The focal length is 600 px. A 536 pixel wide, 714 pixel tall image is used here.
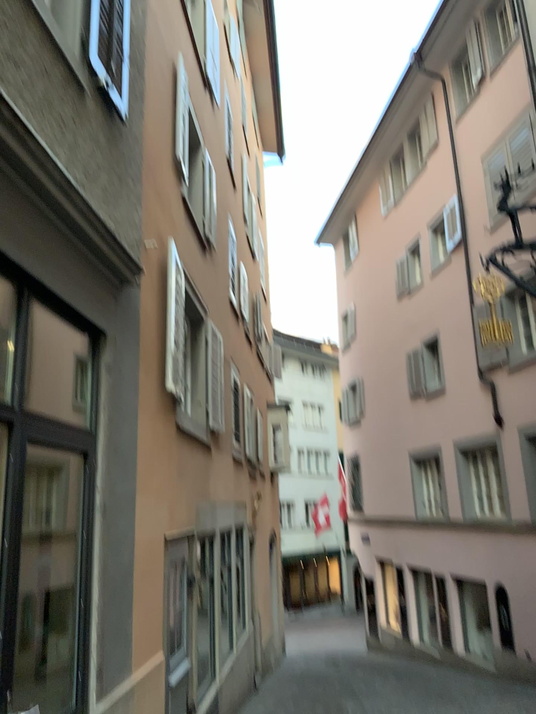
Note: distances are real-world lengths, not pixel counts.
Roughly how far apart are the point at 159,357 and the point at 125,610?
6.36ft

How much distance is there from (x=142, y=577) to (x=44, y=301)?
7.42ft

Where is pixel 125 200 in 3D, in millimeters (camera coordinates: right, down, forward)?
(-1066, -1146, 4449)

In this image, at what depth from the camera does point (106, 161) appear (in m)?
4.09

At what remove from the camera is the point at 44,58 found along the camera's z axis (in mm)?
3172

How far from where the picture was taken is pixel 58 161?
3195mm

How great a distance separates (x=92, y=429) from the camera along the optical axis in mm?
3650

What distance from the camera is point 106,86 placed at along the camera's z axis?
4.10 metres

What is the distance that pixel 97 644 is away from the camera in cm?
353

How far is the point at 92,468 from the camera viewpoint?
3.65 m

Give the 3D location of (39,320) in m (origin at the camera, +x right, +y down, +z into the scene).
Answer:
(-1.18, -0.18, 3.06)

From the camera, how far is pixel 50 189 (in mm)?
3006

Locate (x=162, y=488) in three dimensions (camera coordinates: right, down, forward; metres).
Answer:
(-0.87, 1.08, 4.87)

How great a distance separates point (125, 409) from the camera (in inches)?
163
